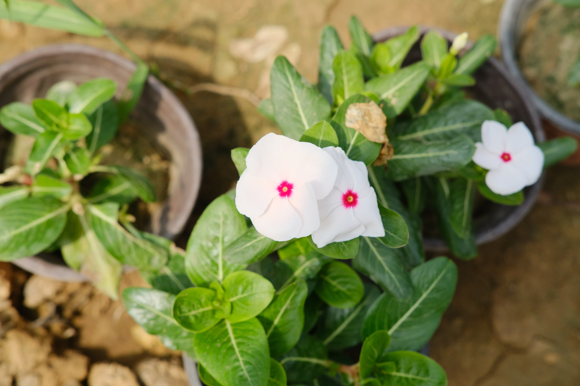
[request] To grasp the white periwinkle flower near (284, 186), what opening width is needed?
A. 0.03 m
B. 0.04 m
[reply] B
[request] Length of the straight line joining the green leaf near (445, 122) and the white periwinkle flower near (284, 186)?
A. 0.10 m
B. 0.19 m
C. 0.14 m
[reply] C
